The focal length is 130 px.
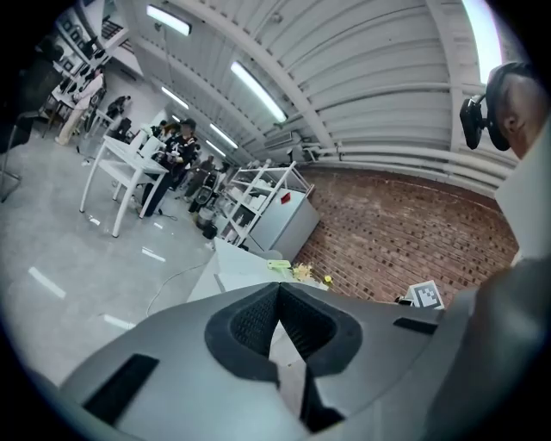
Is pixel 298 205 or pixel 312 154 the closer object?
pixel 298 205

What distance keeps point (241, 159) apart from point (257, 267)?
4.718 m

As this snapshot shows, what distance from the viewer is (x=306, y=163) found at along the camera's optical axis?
2.700m

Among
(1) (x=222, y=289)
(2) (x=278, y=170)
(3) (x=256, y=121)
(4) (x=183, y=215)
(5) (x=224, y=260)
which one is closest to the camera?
(1) (x=222, y=289)

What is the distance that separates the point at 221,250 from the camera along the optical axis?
66.4cm

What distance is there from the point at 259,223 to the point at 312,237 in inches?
31.98

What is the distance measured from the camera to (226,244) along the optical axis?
79.2cm

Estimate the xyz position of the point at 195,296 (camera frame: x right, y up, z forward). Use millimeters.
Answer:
(-493, -479, 641)

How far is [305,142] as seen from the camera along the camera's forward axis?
2.512 meters

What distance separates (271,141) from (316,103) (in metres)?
1.506

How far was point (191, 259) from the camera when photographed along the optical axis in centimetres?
148.0

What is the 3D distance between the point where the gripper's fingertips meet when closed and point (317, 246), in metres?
1.780

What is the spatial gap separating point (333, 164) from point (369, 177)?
78.5 cm

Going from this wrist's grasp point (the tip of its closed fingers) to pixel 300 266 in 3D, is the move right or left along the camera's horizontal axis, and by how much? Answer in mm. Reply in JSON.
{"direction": "right", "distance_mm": 178}

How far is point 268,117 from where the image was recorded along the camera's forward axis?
2543mm

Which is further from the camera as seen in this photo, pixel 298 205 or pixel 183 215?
pixel 183 215

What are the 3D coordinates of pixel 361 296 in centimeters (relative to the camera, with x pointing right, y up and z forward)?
(88.0, -83.1, 110.3)

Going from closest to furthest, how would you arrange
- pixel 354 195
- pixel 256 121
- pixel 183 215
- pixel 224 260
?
pixel 224 260 < pixel 354 195 < pixel 183 215 < pixel 256 121

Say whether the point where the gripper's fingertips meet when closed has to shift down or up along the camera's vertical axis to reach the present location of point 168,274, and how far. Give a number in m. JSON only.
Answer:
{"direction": "down", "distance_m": 0.507}

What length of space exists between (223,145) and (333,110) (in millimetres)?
3978

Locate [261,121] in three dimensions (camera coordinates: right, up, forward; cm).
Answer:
(-39.7, 240.3, 277.7)

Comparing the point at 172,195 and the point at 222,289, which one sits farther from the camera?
the point at 172,195

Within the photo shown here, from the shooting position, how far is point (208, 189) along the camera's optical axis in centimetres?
300.7

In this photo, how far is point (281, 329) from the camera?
0.366 meters

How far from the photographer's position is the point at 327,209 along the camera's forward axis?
76.86 inches

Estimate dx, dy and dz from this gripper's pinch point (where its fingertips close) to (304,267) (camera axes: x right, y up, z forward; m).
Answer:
(0.209, -0.346, 0.884)

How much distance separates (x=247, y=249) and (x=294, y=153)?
2301mm
